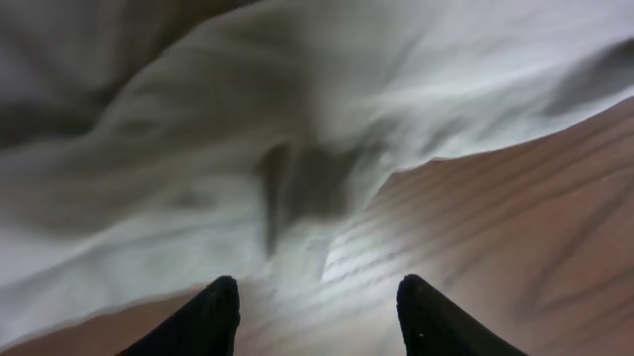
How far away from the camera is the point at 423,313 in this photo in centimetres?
7.5

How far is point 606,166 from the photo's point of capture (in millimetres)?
152

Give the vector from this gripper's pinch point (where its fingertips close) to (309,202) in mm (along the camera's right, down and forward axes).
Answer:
(-3, -24, 35)

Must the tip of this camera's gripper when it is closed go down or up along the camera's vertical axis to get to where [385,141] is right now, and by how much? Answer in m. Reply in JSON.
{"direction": "up", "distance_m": 0.048}

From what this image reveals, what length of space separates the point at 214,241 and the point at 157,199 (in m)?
0.03

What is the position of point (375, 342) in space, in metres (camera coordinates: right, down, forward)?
(0.028, 0.080, 0.156)

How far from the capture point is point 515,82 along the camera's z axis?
0.13m

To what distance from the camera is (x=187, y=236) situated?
12.6cm

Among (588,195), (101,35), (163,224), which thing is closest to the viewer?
(101,35)

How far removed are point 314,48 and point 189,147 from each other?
0.189 feet

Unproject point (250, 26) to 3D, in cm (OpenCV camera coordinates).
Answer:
(-2.4, -5.2, 10.9)

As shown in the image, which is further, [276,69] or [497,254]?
[497,254]

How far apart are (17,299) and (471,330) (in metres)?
0.16

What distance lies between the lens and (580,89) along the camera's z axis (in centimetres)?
13.8

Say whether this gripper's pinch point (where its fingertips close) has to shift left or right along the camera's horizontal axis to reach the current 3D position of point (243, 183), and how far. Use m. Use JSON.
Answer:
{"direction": "left", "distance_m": 0.028}

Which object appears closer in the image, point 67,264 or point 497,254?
point 67,264

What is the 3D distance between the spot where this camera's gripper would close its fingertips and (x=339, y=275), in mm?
49

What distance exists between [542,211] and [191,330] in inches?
6.30

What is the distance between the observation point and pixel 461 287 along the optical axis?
15.6cm

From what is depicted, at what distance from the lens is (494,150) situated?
0.14 m

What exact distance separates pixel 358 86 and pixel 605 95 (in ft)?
0.38

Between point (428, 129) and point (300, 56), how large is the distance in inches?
2.30

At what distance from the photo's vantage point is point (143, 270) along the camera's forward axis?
12.6 centimetres

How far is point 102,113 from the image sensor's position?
0.11m

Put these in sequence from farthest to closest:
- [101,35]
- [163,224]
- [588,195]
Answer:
[588,195], [163,224], [101,35]

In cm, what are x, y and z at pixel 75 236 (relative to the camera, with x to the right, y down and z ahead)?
(-9.0, 2.2, 11.8)

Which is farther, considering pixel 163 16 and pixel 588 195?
pixel 588 195
